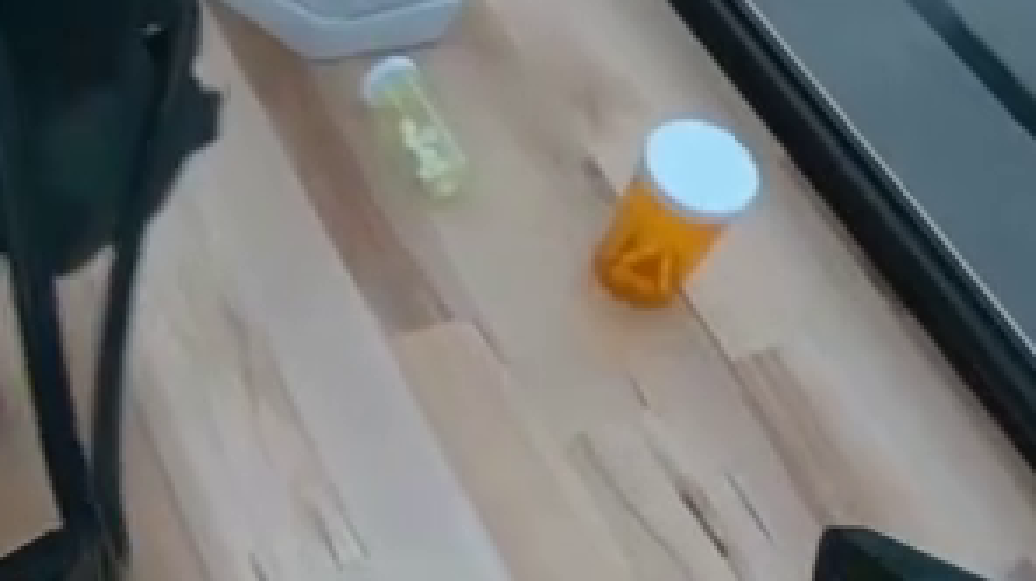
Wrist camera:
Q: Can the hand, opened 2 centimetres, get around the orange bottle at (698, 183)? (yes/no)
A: No.
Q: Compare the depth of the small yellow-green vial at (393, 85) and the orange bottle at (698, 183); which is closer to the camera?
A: orange bottle
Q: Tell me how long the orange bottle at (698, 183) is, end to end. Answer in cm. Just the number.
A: 7.5
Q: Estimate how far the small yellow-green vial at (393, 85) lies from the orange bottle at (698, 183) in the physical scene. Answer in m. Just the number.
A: 0.139
